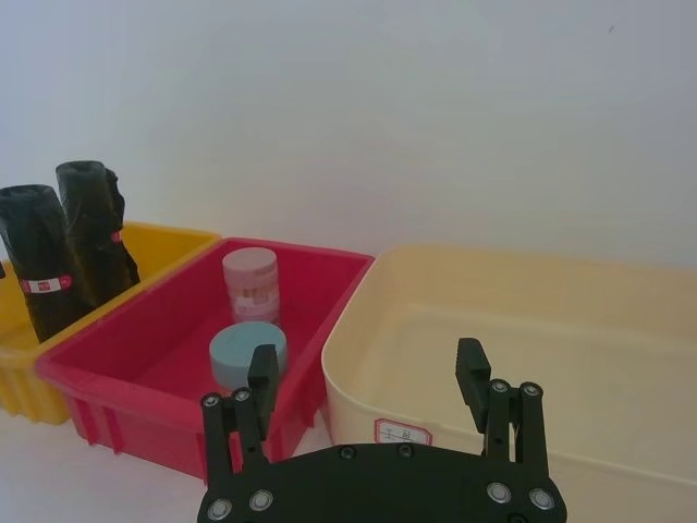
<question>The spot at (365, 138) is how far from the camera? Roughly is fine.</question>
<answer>Approximately 493 mm</answer>
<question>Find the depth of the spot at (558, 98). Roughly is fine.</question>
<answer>Approximately 414 mm</answer>
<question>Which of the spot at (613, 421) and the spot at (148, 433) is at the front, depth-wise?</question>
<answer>The spot at (148, 433)</answer>
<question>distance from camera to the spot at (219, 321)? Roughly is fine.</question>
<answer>Approximately 442 mm</answer>
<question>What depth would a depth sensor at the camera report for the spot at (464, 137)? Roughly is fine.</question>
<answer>Approximately 458 mm</answer>
